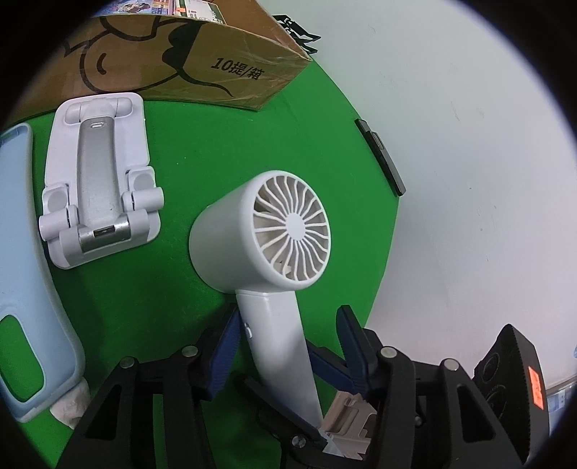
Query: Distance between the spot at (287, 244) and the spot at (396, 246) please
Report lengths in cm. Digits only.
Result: 59.9
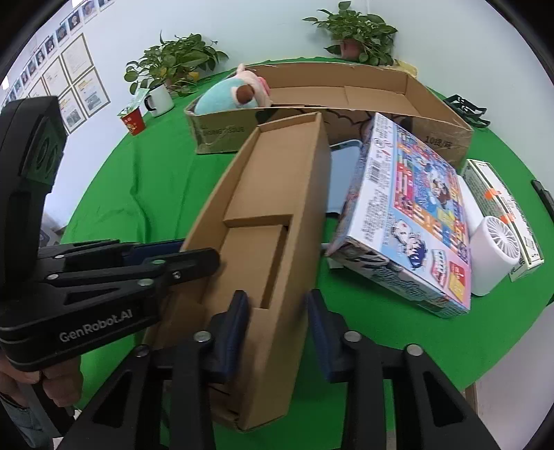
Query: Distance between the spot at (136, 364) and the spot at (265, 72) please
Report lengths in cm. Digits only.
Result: 60.6
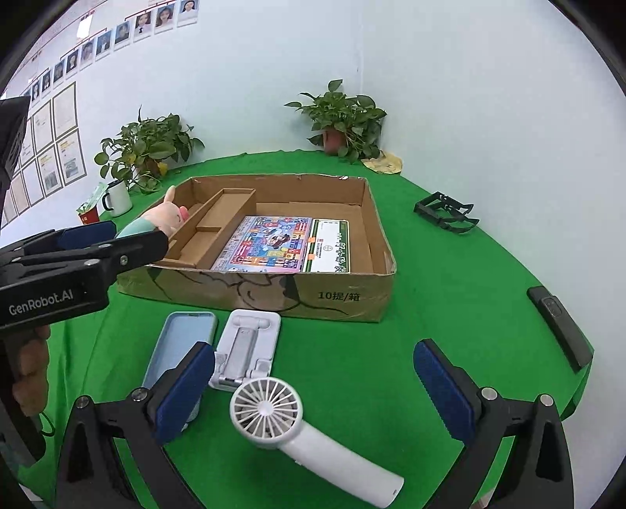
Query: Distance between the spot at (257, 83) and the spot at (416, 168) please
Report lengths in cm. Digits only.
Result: 85.0
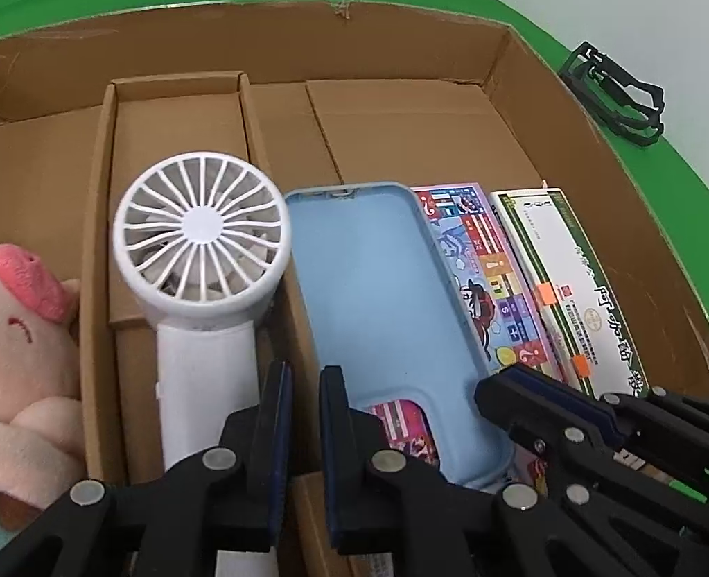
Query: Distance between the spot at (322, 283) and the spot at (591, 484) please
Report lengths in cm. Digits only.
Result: 13.4
